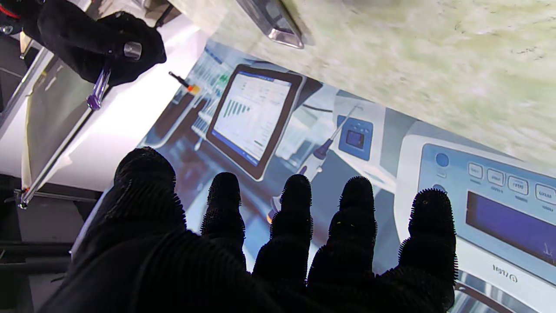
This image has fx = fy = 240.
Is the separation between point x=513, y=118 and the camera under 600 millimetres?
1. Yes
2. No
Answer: 1
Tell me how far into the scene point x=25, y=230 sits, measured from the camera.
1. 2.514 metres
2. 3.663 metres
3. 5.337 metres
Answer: 1
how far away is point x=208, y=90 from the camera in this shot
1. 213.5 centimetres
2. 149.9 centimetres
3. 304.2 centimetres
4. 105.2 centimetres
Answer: 4
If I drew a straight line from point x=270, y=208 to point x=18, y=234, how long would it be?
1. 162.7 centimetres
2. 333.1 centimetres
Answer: 2
